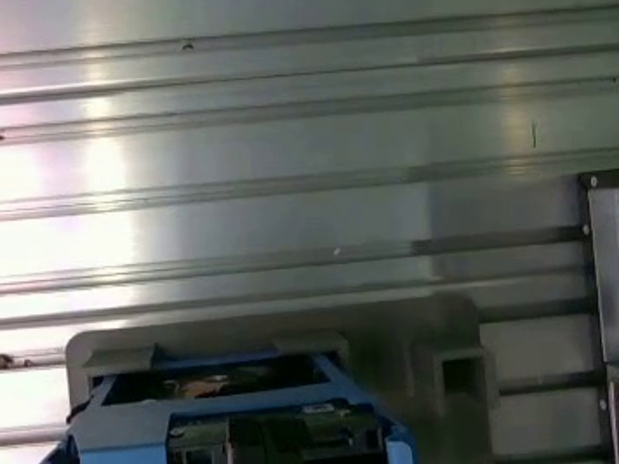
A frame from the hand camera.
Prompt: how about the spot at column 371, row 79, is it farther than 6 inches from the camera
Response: Yes.

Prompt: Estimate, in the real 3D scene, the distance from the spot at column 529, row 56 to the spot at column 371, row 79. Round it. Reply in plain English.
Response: approx 3 inches

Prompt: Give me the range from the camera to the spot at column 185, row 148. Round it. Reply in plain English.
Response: About 14 inches.

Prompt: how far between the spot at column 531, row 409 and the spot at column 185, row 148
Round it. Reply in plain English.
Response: I get 9 inches.

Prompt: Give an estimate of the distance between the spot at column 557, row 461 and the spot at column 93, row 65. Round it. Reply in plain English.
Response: That's roughly 13 inches.

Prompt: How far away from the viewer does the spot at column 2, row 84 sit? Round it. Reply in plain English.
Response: It's about 14 inches away.

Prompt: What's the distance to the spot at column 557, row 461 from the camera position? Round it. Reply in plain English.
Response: Looks like 16 inches.

